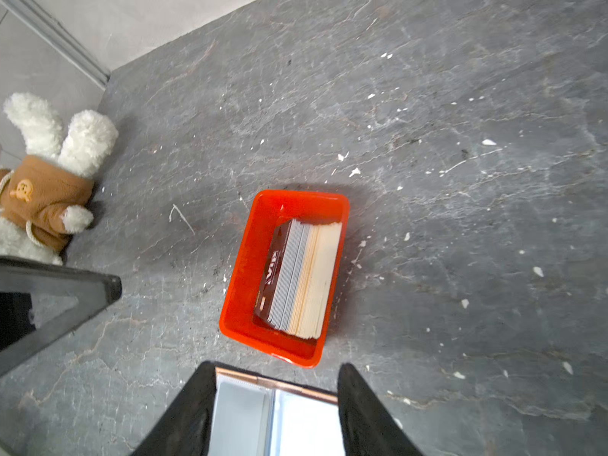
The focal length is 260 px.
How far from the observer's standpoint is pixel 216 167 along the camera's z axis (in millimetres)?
348

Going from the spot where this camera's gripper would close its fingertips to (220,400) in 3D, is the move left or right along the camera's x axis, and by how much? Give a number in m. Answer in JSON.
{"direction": "left", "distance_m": 0.068}

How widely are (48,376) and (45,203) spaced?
249mm

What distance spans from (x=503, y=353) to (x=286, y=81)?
1.167 feet

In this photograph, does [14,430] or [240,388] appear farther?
[14,430]

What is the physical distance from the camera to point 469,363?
193 millimetres

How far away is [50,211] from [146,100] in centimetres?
26.0

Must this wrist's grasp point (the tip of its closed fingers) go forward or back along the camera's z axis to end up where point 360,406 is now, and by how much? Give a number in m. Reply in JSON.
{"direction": "back", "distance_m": 0.021}

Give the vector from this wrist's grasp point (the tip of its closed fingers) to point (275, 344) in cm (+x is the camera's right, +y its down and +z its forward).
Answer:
(-1.3, 3.8, 11.4)

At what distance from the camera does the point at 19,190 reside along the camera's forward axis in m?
0.369

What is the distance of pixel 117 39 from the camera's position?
55.6 centimetres

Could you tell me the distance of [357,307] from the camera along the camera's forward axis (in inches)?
8.98

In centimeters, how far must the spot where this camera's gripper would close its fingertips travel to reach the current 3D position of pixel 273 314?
11.7

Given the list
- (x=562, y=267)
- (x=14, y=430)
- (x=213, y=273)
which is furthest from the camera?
(x=14, y=430)

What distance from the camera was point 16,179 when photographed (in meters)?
0.372

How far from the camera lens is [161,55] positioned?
526 mm

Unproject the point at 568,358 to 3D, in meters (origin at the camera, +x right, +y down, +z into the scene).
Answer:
(0.165, 0.077, 0.180)

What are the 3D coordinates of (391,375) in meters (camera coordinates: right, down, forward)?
(0.066, 0.106, 0.204)

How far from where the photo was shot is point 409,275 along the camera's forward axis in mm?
224

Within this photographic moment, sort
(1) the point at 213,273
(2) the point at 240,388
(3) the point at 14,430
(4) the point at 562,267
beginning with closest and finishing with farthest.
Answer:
(4) the point at 562,267 → (2) the point at 240,388 → (1) the point at 213,273 → (3) the point at 14,430

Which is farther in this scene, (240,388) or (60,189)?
(60,189)

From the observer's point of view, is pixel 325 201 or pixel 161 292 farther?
pixel 161 292

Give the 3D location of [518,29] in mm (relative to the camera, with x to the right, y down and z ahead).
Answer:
(200, -175, 265)

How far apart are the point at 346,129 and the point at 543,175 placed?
17.0 centimetres

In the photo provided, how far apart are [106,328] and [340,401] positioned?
14.54 inches

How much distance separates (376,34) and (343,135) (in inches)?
5.40

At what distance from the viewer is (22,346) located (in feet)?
0.372
